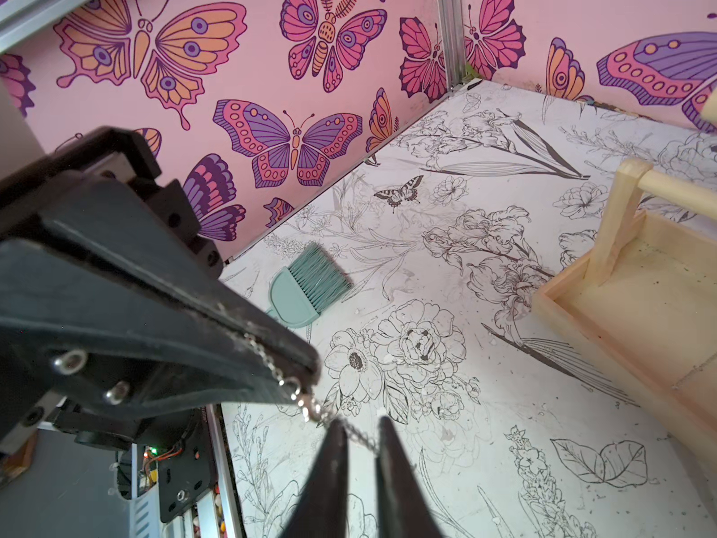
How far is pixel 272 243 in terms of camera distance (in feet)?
1.881

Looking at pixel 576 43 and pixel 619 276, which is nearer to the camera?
pixel 619 276

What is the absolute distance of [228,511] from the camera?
0.336 m

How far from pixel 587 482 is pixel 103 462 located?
57.7 cm

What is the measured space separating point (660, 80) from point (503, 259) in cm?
33.4

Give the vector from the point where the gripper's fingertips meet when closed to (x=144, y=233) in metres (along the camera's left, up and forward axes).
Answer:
(0.057, 0.058, -0.016)

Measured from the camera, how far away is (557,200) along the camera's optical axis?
15.98 inches

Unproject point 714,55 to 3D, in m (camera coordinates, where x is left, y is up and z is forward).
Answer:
(-0.434, 0.242, 0.363)

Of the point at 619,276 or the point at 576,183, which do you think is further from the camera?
the point at 576,183

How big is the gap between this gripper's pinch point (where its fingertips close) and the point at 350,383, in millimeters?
285

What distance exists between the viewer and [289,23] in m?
0.496

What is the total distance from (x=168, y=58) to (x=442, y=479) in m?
0.618

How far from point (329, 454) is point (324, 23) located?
2.062 feet

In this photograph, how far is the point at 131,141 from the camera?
111 mm

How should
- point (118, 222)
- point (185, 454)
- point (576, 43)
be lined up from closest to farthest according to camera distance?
point (118, 222), point (185, 454), point (576, 43)

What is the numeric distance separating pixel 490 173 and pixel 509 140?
78 mm

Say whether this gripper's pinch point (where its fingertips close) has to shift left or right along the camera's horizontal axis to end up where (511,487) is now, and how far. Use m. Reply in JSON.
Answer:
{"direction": "right", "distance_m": 0.132}

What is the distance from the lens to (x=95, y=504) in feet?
1.294

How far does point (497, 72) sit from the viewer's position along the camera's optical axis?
24.29 inches

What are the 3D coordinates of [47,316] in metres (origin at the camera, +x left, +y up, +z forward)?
(0.066, -0.009, 0.065)

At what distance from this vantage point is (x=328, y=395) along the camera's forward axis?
0.371 metres

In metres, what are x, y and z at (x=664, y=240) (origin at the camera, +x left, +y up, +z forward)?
(-0.318, 0.028, 0.314)

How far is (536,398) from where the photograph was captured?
0.295 m

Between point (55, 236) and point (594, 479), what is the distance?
36.3cm

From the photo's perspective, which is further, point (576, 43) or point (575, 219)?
point (576, 43)

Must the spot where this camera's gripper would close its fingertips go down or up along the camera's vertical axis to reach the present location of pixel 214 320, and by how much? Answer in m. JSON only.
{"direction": "up", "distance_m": 0.037}

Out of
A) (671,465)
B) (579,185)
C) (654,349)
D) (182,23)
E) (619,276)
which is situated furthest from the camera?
(182,23)
